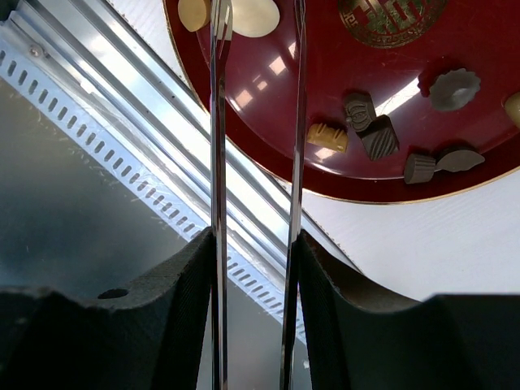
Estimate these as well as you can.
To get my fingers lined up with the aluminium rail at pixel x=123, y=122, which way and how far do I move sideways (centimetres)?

left 12.6

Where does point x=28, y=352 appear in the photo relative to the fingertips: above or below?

Below.

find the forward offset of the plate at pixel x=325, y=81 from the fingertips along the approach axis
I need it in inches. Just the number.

5.4

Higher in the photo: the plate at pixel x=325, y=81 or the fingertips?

The plate at pixel x=325, y=81.

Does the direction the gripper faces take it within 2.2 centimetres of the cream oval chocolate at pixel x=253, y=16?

No.

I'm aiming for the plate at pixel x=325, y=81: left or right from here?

right

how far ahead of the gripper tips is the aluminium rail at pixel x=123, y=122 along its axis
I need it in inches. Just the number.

6.2

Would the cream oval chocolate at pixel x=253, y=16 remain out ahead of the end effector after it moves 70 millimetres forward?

Yes.

